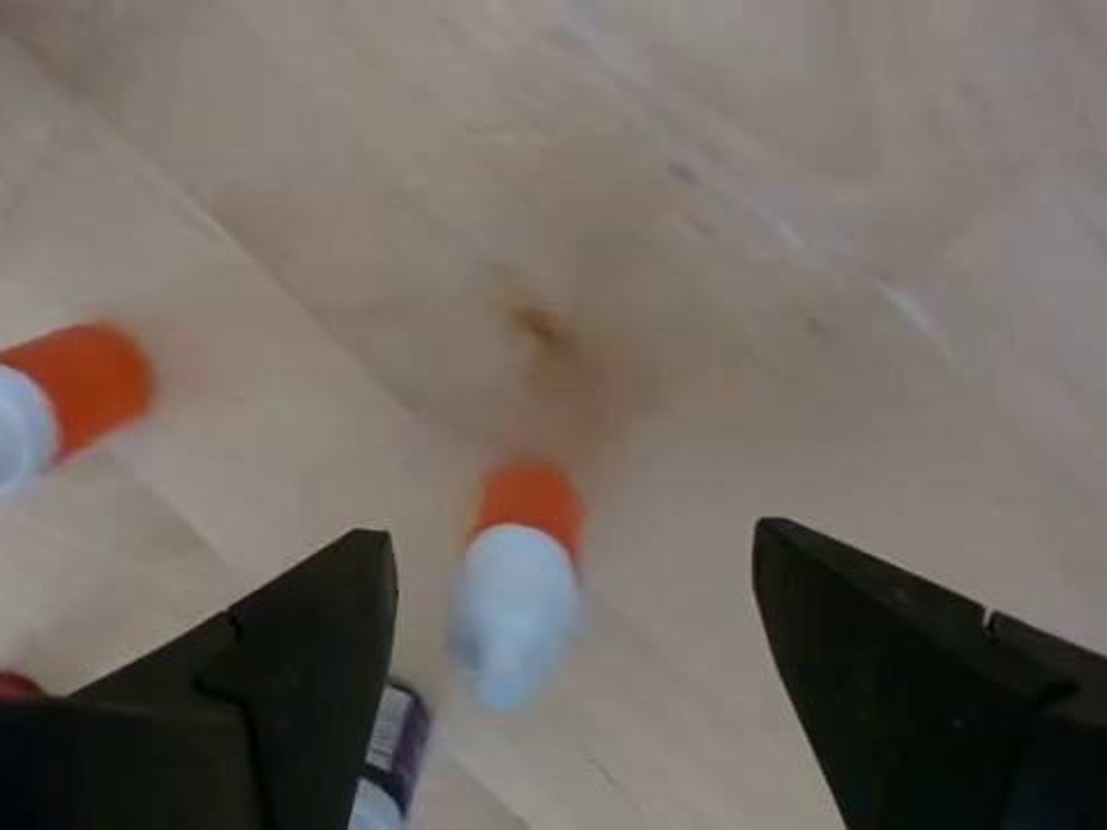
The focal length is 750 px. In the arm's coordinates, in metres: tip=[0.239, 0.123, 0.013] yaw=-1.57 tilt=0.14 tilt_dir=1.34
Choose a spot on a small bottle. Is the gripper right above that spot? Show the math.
Small bottle: pixel (3, 416)
Spot straight below the gripper: (578, 544)
Error right in the picture ≈ -0.076 m
Error up in the picture ≈ 0.021 m
Picture right, in the arm's axes = (cos(yaw), sin(yaw)) = (cos(-1.57), sin(-1.57)) = (0.001, -1.000)
Picture up, in the arm's axes = (-sin(yaw), cos(yaw)) = (1.000, 0.001)
Move = error right · picture right + error up · picture up = -0.076 · (0.001, -1.000) + 0.021 · (1.000, 0.001) = (0.021, 0.076) m
Target = tip + move = (0.239, 0.123) + (0.021, 0.076) = (0.260, 0.199) m
Distance to move = √(0.021² + 0.076²) = 0.079 m
Lined up (within 0.02 m)? 0.079 ≥ 0.02, so no
